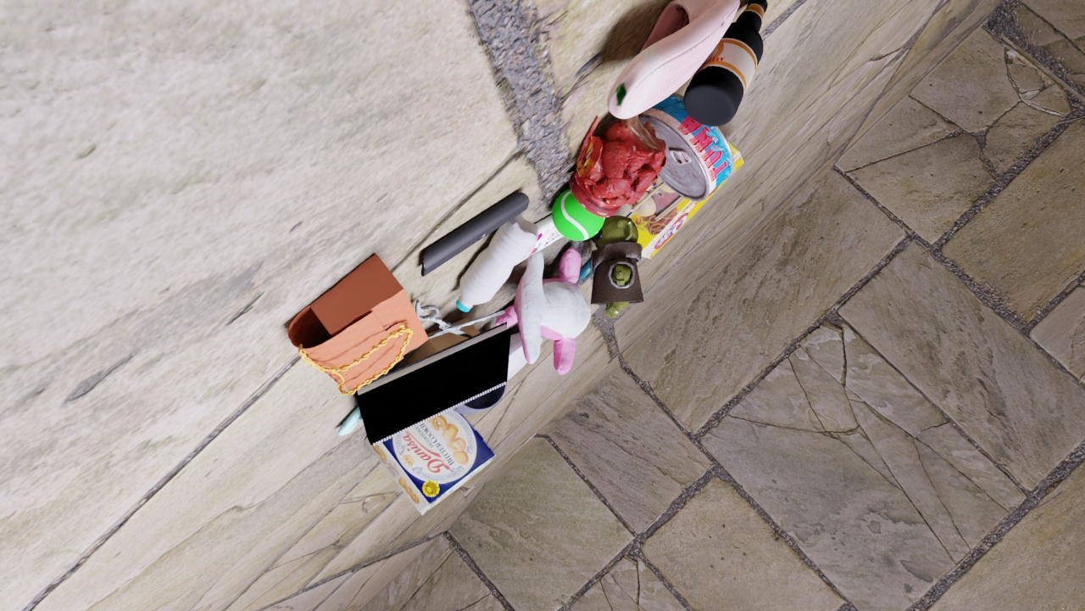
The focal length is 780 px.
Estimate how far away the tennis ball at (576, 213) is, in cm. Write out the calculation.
Edges: (555, 200), (596, 234)
True span across the line of sight ≈ 6.6 cm
Span in the image = √((596 − 555)² + (234 − 200)²) = 53 px
Distance = focal length × true span ÷ span in the image = 780 × 6.6 ÷ 53 = 97.1 cm
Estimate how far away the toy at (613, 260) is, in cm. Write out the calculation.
Edges: (613, 215), (617, 316)
True span across the line of sight ≈ 15.1 cm
Span in the image = √((617 − 613)² + (316 − 215)²) = 101 px
Distance = focal length × true span ÷ span in the image = 780 × 15.1 ÷ 101 = 116.6 cm
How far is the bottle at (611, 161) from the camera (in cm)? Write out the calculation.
Edges: (599, 118), (599, 216)
True span across the line of sight ≈ 11.2 cm
Span in the image = 216 − 118 = 98 px
Distance = focal length × true span ÷ span in the image = 780 × 11.2 ÷ 98 = 89.1 cm
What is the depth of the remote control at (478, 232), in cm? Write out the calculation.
Edges: (420, 264), (527, 196)
True span across the line of sight ≈ 13.5 cm
Span in the image = √((527 − 420)² + (264 − 196)²) = 127 px
Distance = focal length × true span ÷ span in the image = 780 × 13.5 ÷ 127 = 82.9 cm
